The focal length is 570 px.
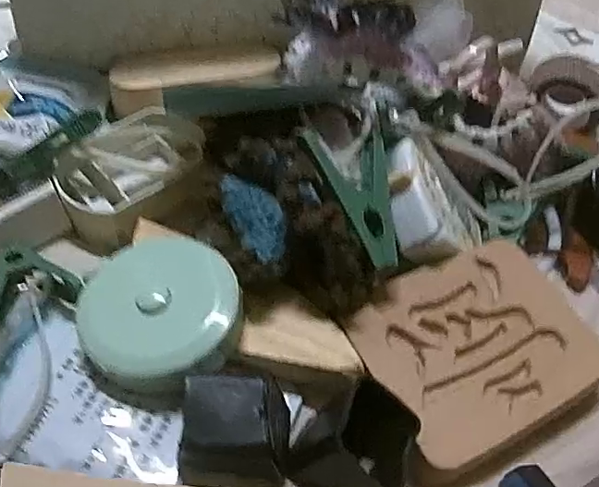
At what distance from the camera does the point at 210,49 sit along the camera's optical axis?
0.915 feet

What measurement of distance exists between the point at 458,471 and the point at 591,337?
0.065 m

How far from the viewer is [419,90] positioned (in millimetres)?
211

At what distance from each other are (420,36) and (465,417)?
200mm

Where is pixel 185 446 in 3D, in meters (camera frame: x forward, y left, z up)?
(0.123, 0.026, -0.047)

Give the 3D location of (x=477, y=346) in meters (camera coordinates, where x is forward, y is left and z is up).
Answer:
(0.162, -0.053, -0.030)

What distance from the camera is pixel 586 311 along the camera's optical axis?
192 mm

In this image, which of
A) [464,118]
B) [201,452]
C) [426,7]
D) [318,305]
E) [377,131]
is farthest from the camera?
[426,7]

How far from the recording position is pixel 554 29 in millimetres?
416

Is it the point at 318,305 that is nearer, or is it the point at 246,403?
the point at 246,403

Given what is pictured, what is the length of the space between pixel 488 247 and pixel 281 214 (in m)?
0.073

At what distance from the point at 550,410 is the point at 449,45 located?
0.643 feet

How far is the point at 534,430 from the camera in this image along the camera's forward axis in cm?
14.6

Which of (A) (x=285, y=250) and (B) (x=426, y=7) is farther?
(B) (x=426, y=7)

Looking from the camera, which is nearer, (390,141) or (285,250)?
(285,250)

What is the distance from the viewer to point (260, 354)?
0.517 feet

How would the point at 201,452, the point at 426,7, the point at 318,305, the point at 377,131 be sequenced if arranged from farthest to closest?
the point at 426,7
the point at 377,131
the point at 318,305
the point at 201,452

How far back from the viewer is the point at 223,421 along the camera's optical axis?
4.96 inches

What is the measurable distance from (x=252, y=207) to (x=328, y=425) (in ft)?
0.232

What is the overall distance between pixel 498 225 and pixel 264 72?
13.3cm

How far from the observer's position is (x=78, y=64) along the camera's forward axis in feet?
0.887

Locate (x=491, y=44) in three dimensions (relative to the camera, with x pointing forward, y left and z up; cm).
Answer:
(21.0, -7.7, 8.1)

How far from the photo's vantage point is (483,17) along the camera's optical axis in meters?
0.304
